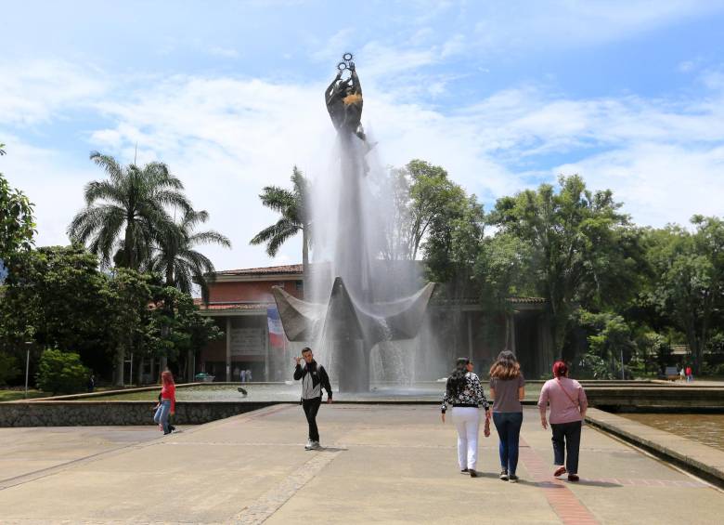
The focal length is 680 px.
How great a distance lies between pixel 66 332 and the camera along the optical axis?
28.8 meters

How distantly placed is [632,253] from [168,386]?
35.1 m

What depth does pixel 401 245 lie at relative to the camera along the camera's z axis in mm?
41250

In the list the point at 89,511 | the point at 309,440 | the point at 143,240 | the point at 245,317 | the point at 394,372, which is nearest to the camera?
the point at 89,511

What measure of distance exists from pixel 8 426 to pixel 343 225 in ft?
39.6

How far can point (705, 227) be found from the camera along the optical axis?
46875 mm

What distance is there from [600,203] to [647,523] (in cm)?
3955

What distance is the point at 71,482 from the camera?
6.68 m

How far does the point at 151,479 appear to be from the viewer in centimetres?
677

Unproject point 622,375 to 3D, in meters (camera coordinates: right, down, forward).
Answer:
(14.70, 6.39, 38.38)

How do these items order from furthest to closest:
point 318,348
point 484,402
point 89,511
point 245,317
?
1. point 245,317
2. point 318,348
3. point 484,402
4. point 89,511

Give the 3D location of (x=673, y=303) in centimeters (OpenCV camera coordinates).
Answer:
(2178, 286, 4753)

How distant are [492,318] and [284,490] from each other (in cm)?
3539

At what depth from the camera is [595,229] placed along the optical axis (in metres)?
39.6

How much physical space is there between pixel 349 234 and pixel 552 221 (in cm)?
2088

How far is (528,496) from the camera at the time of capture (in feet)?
19.8

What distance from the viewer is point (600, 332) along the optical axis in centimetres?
4159

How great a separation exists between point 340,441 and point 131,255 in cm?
2958

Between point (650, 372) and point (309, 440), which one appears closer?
point (309, 440)

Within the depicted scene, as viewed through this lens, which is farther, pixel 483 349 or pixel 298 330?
pixel 483 349

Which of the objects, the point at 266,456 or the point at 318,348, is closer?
the point at 266,456

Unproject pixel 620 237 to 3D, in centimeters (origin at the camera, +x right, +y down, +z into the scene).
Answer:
(1546, -150, 4066)

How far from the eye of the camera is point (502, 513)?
5.38m
